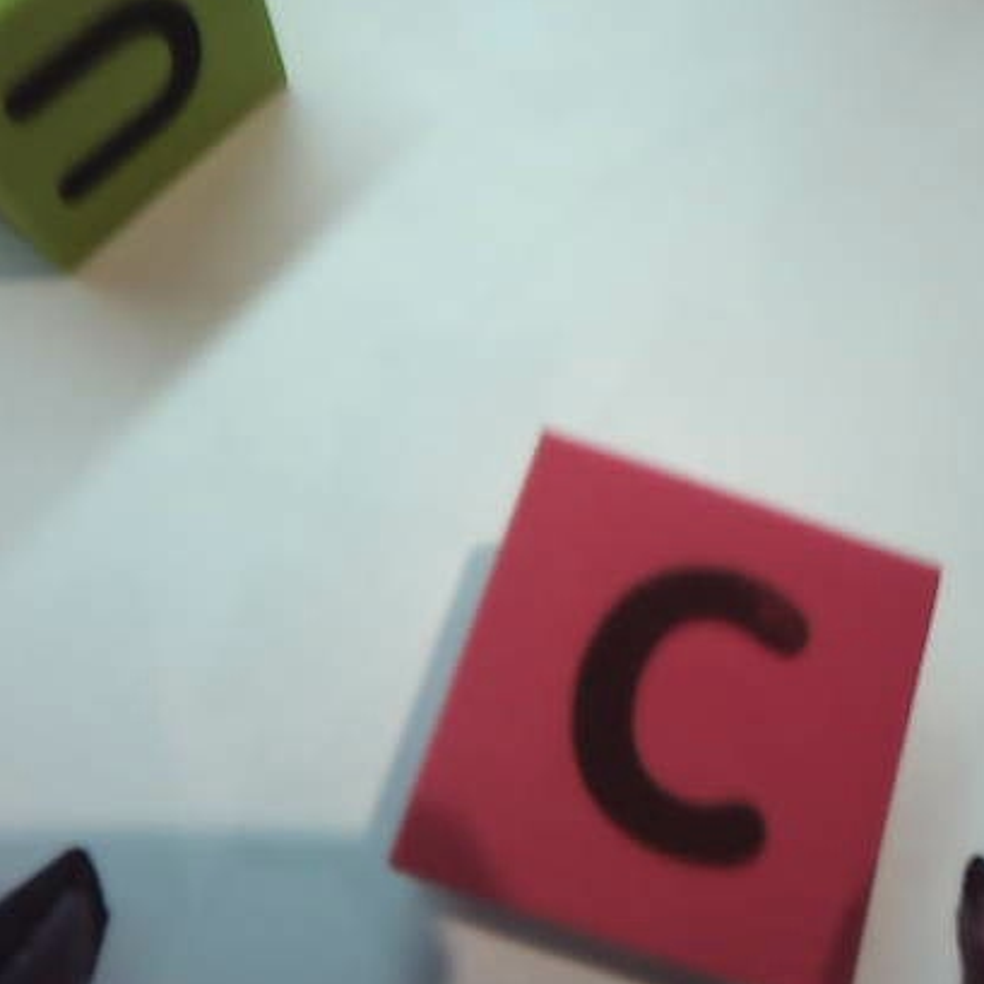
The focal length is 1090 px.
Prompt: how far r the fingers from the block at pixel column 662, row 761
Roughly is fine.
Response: 1 in.

